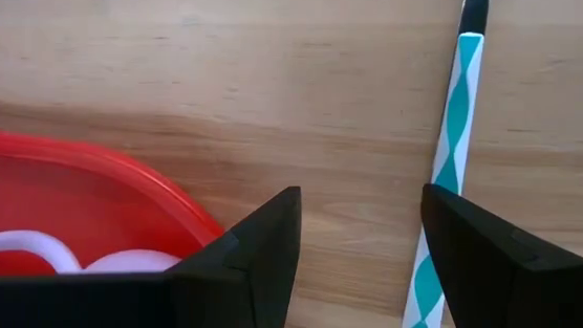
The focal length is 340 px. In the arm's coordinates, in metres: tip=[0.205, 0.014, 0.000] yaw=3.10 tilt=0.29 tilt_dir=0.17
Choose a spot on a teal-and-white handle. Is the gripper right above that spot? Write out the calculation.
Teal-and-white handle: at (424, 308)
Spot straight below the gripper: (369, 176)
Gap right in the picture ≈ 0.025 m
Gap up in the picture ≈ -0.052 m
Picture right, in the arm's axes = (cos(yaw), sin(yaw)) = (cos(3.10), sin(3.10)) = (-0.999, 0.042)
Picture up, in the arm's axes = (-sin(yaw), cos(yaw)) = (-0.042, -0.999)
Move = gap right · picture right + gap up · picture up = 0.025 · (-0.999, 0.042) + (-0.052) · (-0.042, -0.999) = (-0.023, 0.053) m
New position = tip + move = (0.205, 0.014) + (-0.023, 0.053) = (0.182, 0.067) m
Distance to move = √((-0.023)² + 0.053²) = 0.058 m
Lined up (within 0.02 m)? 0.058 ≥ 0.02, so no
